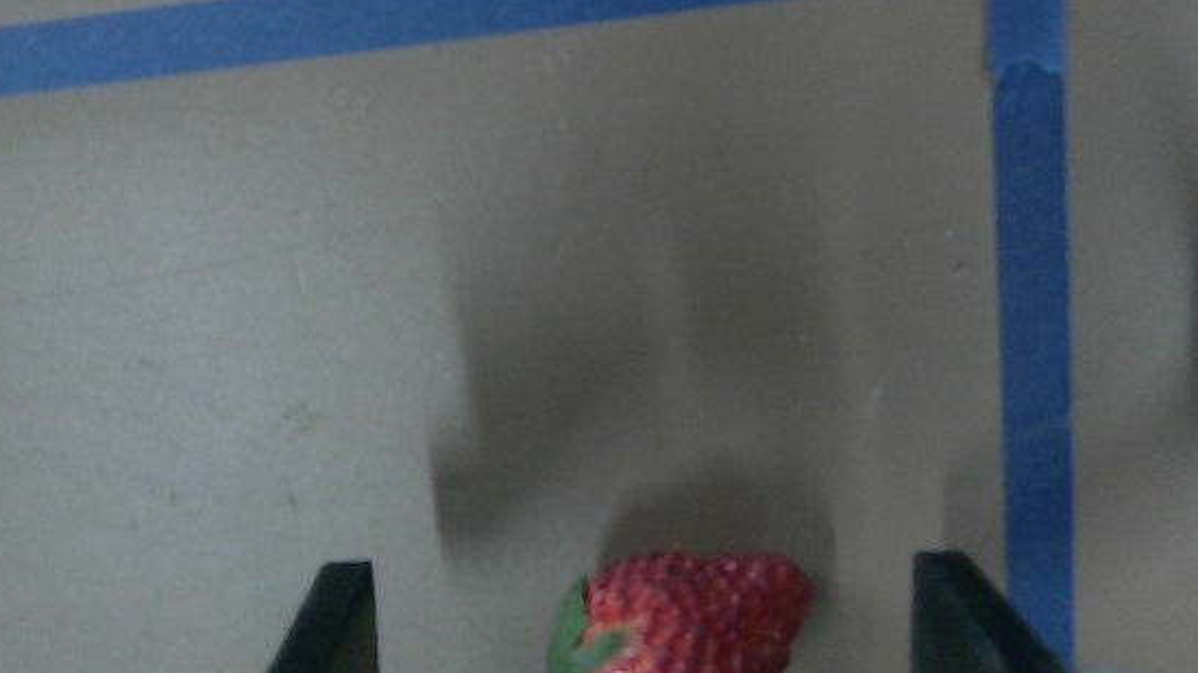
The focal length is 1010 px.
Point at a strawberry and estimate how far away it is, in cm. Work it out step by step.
Pixel: (674, 643)
Endpoints: (552, 649), (789, 649)
Apparent size = 789 - 552 = 237 px
Real size: about 3.4 cm
Distance = focal length * real size / apparent size = 1010 * 3.4 / 237 = 14.5 cm
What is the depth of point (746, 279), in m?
0.149
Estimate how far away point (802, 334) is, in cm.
15.1
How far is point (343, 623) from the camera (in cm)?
13.0
